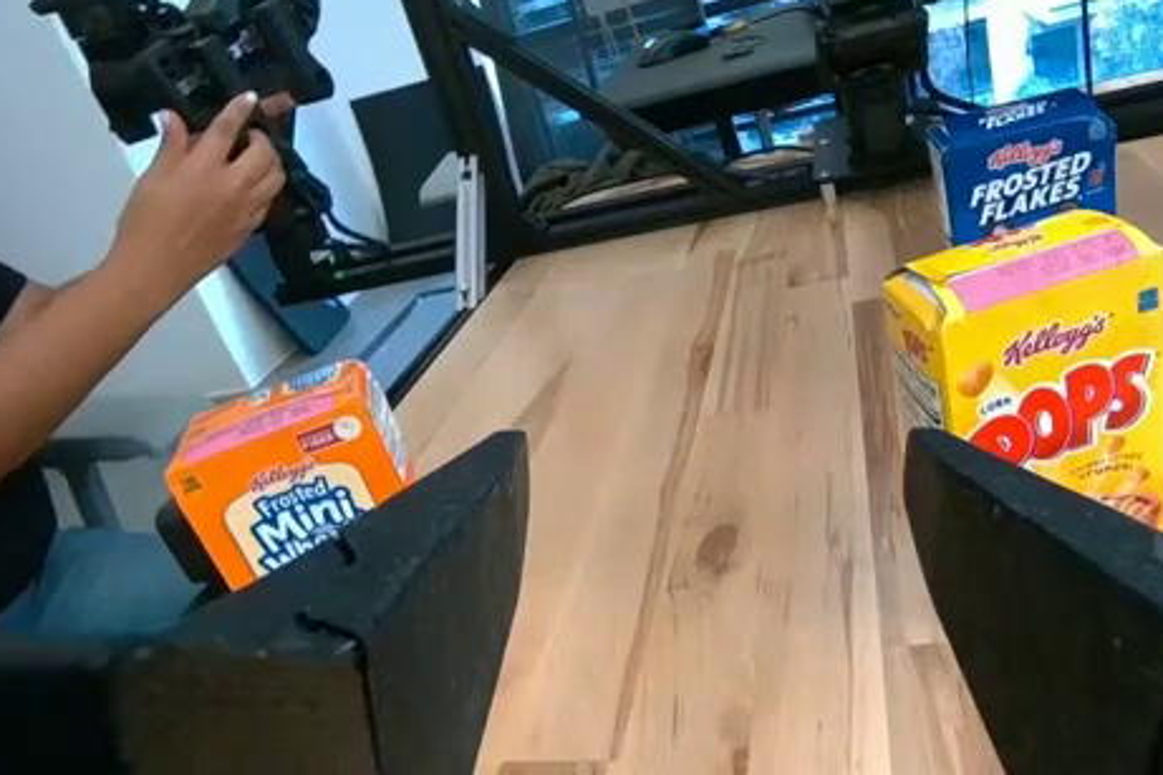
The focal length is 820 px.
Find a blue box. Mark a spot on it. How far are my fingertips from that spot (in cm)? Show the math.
Where the fingertips would meet: at (728, 462), depth: about 10.9 cm
Blue box: at (1022, 155), depth: about 37.0 cm
Ahead = object depth - fingertip depth = 37.0 - 10.9 = 26.1 cm
Right of the fingertips: about 15.9 cm
Down from the fingertips: about -9.4 cm
Straight-line distance = sqrt(ahead^2 + right^2 + down^2) = sqrt(26.1^2 + 15.9^2 + (-9.4)^2) = 32.0 cm
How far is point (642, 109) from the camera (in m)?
1.099
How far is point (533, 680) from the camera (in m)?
0.317
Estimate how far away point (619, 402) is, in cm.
49.5
